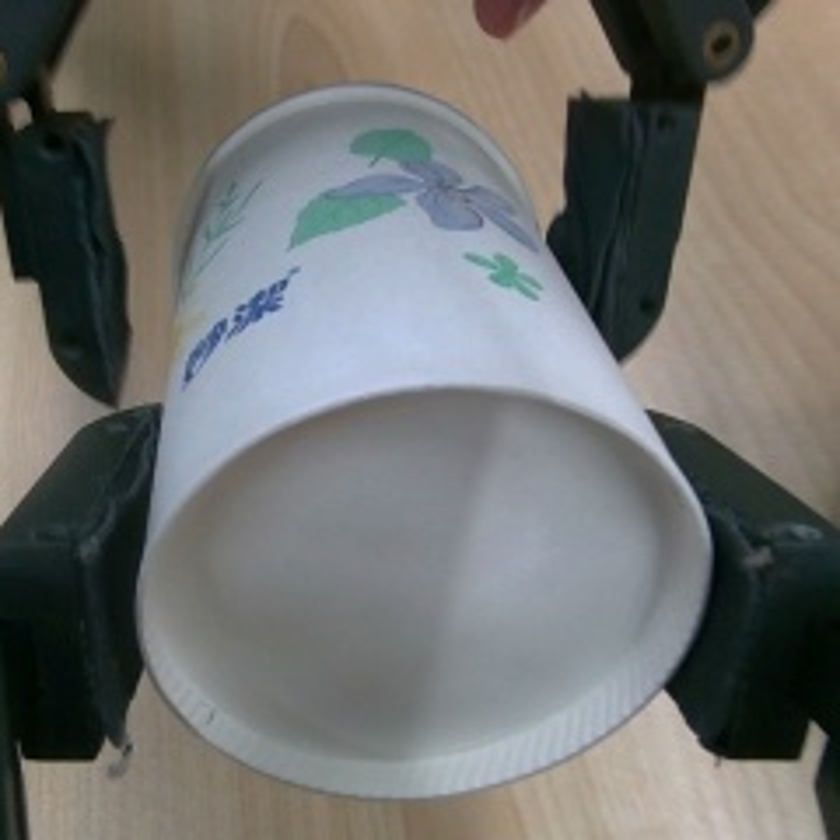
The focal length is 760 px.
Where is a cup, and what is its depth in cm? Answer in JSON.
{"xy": [421, 586], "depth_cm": 6.7}
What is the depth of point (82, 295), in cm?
10.5
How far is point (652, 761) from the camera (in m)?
0.153
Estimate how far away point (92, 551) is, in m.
0.064
